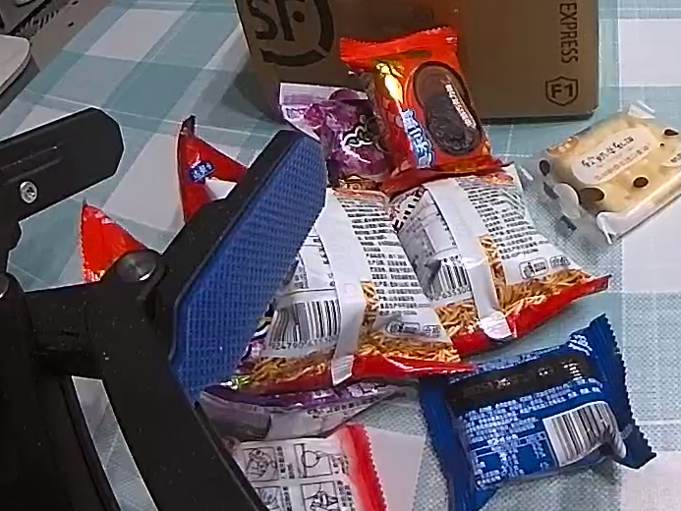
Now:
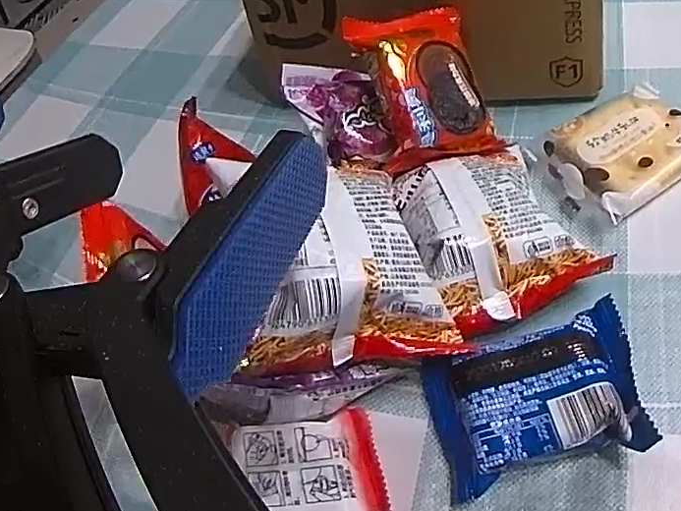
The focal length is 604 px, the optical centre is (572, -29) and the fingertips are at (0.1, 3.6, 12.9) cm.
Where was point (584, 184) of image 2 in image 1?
[579, 203]
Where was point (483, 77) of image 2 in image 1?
[480, 96]
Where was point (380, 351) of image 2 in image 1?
[379, 370]
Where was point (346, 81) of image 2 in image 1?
[343, 99]
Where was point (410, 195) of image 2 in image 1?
[407, 214]
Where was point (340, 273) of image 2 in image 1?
[339, 295]
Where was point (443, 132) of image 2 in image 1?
[440, 153]
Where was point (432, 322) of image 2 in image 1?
[430, 342]
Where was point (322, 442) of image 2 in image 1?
[322, 458]
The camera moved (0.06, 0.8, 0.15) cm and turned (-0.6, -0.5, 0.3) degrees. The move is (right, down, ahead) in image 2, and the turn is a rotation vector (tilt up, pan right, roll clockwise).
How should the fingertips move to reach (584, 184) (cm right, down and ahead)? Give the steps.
Match in image 1: (579, 203)
Lens distortion: too large to triangulate
Depth by eye ≈ 29.9 cm
Right of the camera ≈ 0.6 cm
Down from the camera ≈ 11.0 cm
From the fingertips = (right, down, depth) - fingertips = (0.6, 11.0, 29.9) - (0.1, 3.6, 12.9) = (0.5, 7.4, 17.0) cm
Between the fingers? no
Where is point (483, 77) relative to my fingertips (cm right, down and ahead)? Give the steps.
Match in image 1: (480, 96)
Lens distortion: small
Corrected for the turn = (480, 96) rotated by (0.6, 0.5, -0.3) degrees = (486, 90)
Parallax in y = 90 - 77 = 13 px
Pixels from centre = 90 - (-29) = 119 px
Depth = (focal length · move down - pixels from centre · move ahead) / parallax = (604 · 0.8 - 119 · 0.15) / 13 = (483.2 - 17.85) / 13 = 465.35 / 13 = 35.8 cm
Right of the camera = (x - centre x) · depth / focal length = (483 - 572) · 35.8 / 604 = -5.3 cm
Down from the camera = (y - centre y) · depth / focal length = (77 - (-29)) · 35.8 / 604 = 6.3 cm
From the fingertips = (right, down, depth) - fingertips = (-5.3, 6.3, 35.8) - (0.1, 3.6, 12.9) = (-5.4, 2.7, 22.9) cm
Between the fingers? no
